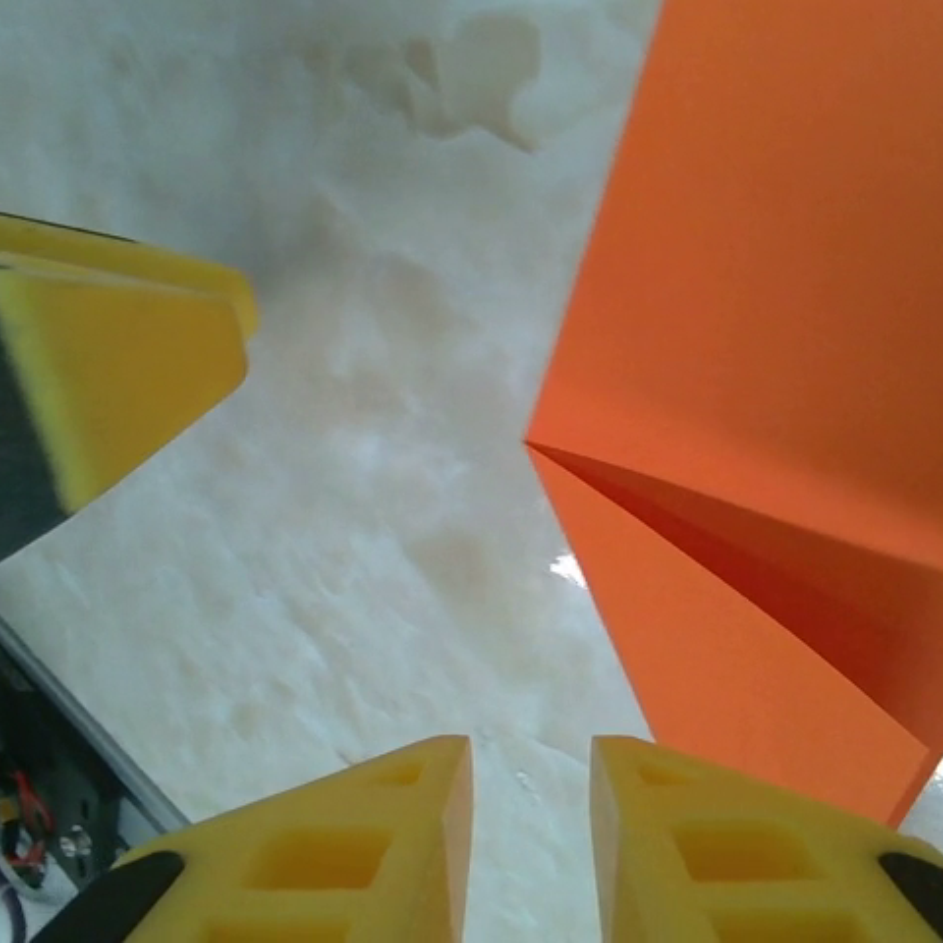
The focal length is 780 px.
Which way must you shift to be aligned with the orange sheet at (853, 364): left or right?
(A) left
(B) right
B
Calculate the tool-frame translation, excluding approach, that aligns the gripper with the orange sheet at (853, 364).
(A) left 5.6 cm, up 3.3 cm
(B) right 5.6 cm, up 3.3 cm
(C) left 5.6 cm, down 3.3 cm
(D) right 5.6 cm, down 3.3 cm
B
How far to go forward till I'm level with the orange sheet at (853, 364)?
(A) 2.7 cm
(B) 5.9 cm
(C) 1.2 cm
B
